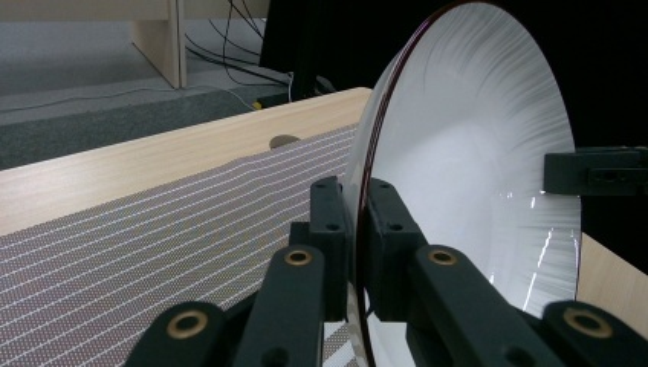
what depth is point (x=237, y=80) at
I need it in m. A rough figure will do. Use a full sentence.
The estimated depth of point (x=237, y=80) from the camera is 1.80m.
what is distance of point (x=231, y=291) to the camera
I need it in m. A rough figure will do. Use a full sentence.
From the lens, point (x=231, y=291) is about 0.26m away.
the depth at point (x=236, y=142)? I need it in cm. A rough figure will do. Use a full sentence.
From the viewpoint of this photo, point (x=236, y=142) is 40cm away.
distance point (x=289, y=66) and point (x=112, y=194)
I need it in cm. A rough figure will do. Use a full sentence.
Point (x=289, y=66) and point (x=112, y=194) sit about 141cm from each other.
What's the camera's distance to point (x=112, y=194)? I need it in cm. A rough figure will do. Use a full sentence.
The camera sees point (x=112, y=194) at a depth of 30cm.
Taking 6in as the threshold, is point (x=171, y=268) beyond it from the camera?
yes
